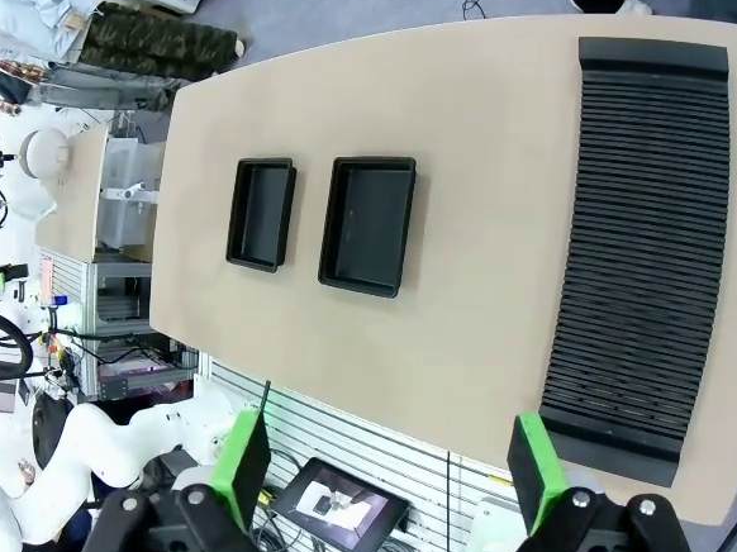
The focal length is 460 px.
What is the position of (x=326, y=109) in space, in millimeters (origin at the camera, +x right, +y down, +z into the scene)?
(-71, -274, 711)

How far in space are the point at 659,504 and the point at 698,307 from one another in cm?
41.7

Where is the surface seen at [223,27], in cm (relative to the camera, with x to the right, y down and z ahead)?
(-86.8, -149.0, 233.2)

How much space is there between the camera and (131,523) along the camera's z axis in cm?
7.7

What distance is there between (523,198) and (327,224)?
11.35 inches

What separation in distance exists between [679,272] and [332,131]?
540mm

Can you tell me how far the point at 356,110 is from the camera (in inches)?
26.56

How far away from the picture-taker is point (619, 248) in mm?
441

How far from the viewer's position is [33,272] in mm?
2306

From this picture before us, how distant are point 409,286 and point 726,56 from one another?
1.650 feet

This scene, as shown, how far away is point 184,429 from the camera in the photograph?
939mm

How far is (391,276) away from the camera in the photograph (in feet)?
2.082

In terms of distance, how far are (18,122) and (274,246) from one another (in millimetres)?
3017

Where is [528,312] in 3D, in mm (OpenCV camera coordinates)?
(193, 42, 521)

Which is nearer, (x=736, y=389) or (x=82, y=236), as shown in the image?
(x=736, y=389)

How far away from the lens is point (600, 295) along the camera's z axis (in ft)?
1.481

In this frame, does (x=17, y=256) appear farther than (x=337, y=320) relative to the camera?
Yes

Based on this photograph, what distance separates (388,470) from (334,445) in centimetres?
13.2

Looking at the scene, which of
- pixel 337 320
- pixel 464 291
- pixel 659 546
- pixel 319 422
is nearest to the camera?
pixel 659 546

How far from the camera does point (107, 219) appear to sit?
1948mm

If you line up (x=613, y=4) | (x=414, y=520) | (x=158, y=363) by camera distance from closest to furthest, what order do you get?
1. (x=414, y=520)
2. (x=613, y=4)
3. (x=158, y=363)

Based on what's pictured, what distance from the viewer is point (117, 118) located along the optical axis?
2941mm
